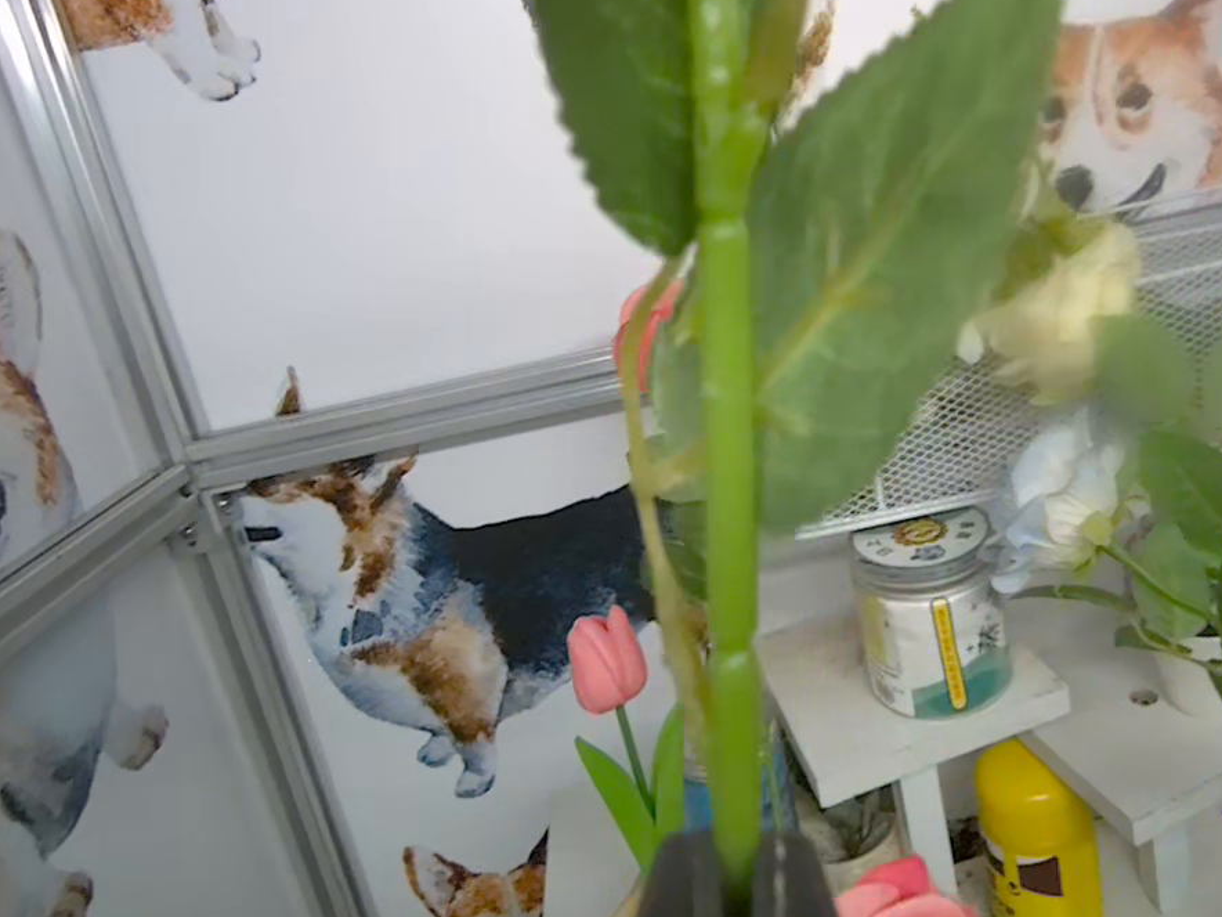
Planning a pinch grasp on the white rose seen at <1063, 501>: how wide is it?
(1) 1.1 in (2) 2.0 in
Answer: (2)
what is distance of the white rose seen at <1063, 501> to the camera
(1) 9.1 in (2) 16.9 in
Answer: (2)
